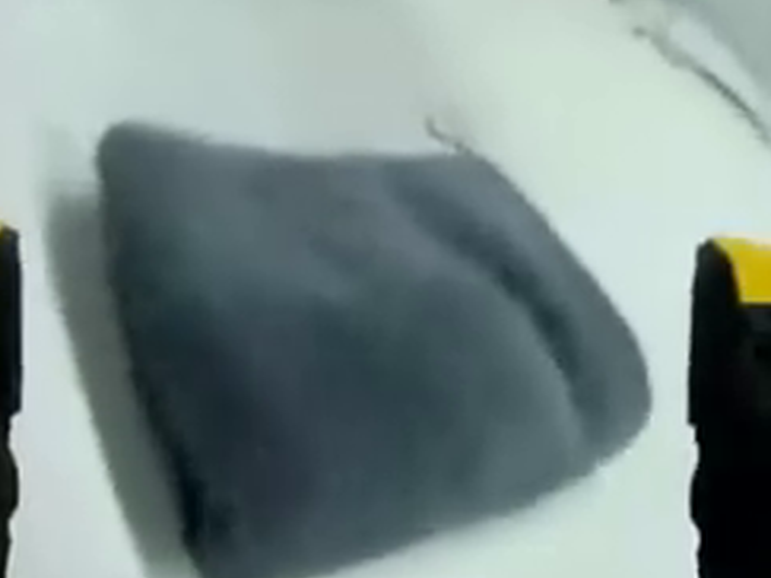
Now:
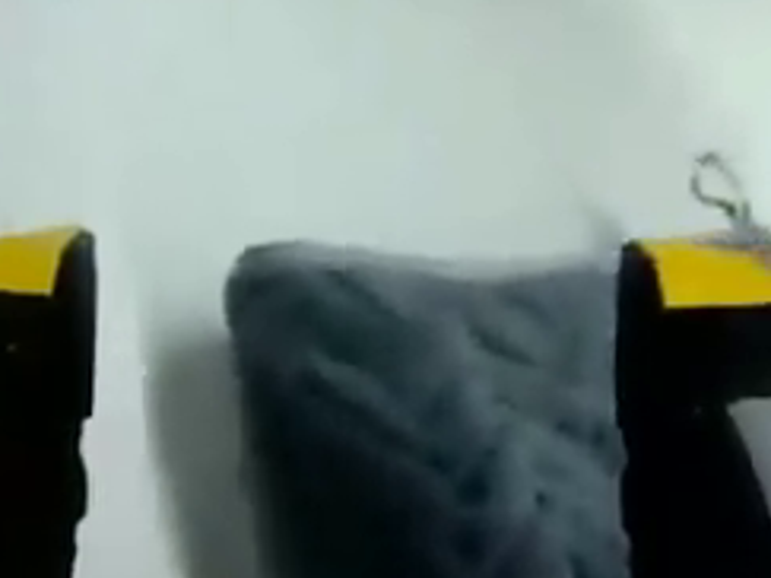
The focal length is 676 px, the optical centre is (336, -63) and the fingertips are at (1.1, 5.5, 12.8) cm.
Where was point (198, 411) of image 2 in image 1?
[83, 250]
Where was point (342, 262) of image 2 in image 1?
[192, 136]
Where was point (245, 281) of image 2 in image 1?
[114, 144]
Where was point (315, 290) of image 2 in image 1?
[165, 155]
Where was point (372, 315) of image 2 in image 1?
[218, 181]
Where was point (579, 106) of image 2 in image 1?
[358, 82]
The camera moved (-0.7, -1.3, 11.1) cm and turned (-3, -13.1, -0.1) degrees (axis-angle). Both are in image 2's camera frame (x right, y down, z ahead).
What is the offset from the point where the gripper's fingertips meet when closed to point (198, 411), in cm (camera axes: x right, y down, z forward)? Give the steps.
Same point in image 1: (83, 250)
Lens distortion: too large to triangulate
Depth by eye ≈ 14.0 cm
Right of the camera ≈ -3.6 cm
Down from the camera ≈ 12.2 cm
From the fingertips = (right, down, depth) - fingertips = (-3.6, 12.2, 14.0) - (1.1, 5.5, 12.8) = (-4.7, 6.7, 1.2) cm
Between the fingers? no
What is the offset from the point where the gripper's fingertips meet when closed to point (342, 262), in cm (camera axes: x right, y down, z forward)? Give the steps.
Same point in image 1: (192, 136)
Lens distortion: too large to triangulate
Depth by eye ≈ 14.2 cm
Right of the camera ≈ 0.1 cm
Down from the camera ≈ 7.4 cm
From the fingertips = (right, down, depth) - fingertips = (0.1, 7.4, 14.2) - (1.1, 5.5, 12.8) = (-1.0, 1.9, 1.4) cm
Between the fingers? no
